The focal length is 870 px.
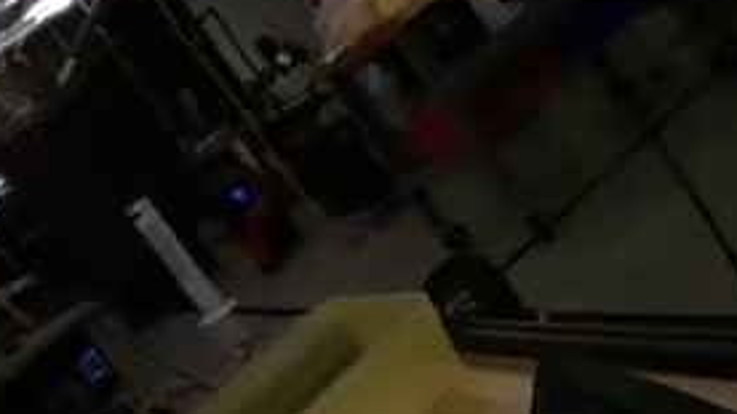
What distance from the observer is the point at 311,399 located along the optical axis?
807 millimetres

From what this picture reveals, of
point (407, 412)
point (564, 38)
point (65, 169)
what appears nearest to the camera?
point (407, 412)

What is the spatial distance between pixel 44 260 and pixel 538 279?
2.92 metres

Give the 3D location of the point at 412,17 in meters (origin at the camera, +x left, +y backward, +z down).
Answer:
(-0.136, -3.142, -0.659)

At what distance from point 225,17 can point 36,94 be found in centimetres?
118.9

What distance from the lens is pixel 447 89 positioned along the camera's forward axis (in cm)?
341.9

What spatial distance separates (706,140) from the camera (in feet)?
11.14

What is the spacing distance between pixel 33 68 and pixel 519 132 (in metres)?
2.78

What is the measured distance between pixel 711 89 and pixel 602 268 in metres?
1.28

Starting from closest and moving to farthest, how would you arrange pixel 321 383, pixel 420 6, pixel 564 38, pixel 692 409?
pixel 692 409
pixel 321 383
pixel 420 6
pixel 564 38

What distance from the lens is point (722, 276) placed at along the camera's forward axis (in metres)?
2.45

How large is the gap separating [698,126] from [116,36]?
3.05 meters

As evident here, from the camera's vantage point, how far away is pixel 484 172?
363.8cm

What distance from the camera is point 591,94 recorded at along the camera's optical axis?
3799mm

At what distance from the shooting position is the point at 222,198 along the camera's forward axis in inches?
195.44

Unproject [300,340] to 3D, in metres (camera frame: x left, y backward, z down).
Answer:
(0.065, -0.812, 0.124)

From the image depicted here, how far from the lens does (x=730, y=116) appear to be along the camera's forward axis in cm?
347.1

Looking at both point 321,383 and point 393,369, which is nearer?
point 393,369

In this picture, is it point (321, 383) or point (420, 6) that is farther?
point (420, 6)

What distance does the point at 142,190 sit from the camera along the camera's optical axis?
192.90 inches

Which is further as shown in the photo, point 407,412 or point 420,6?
point 420,6

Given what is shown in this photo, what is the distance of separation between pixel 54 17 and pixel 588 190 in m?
3.09

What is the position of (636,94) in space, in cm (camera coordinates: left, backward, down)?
(-106.9, -389.1, -45.9)
